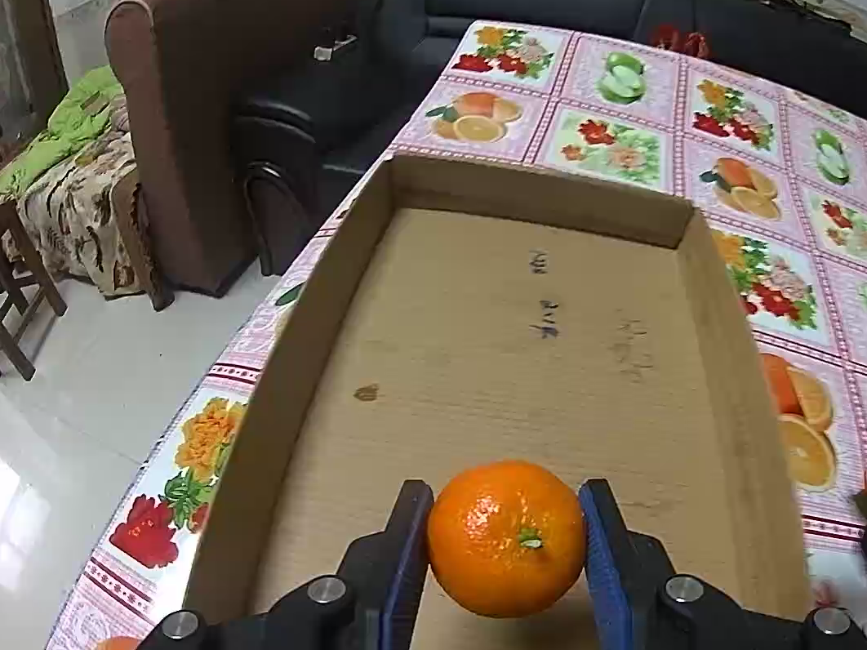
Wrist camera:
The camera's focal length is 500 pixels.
Input: is the orange seen at (504, 523) over 79mm wide
Output: no
